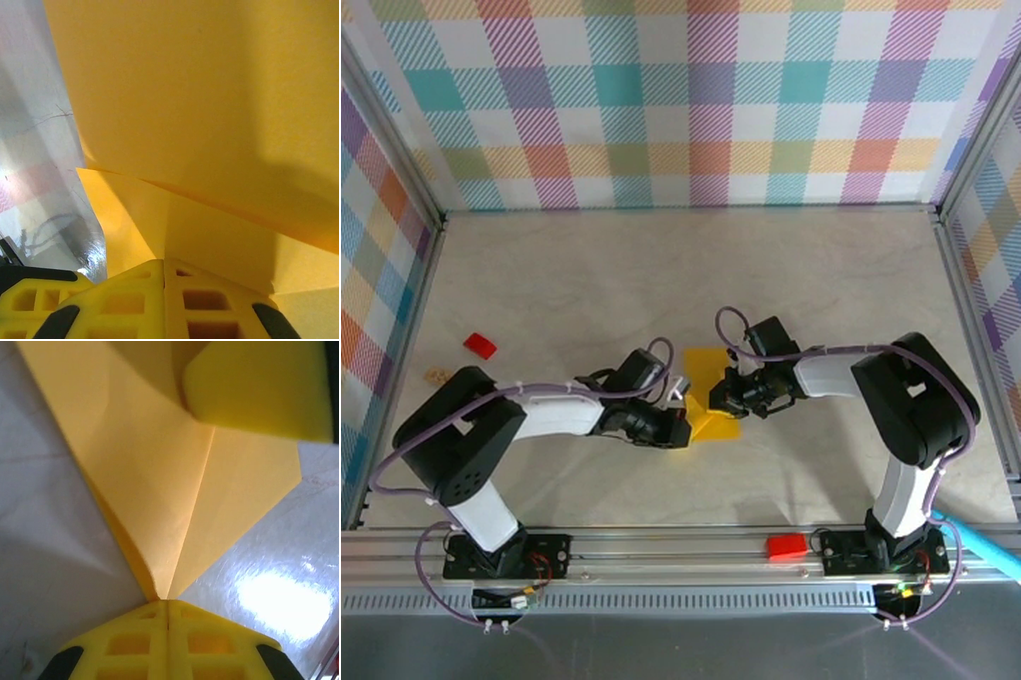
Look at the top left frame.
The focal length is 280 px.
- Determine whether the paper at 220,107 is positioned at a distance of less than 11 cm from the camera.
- yes
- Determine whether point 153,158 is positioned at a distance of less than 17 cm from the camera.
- yes
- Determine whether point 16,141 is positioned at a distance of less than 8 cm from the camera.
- no
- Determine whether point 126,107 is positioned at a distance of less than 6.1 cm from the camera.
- no
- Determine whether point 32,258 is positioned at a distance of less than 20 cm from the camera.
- no
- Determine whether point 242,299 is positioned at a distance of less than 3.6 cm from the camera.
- no
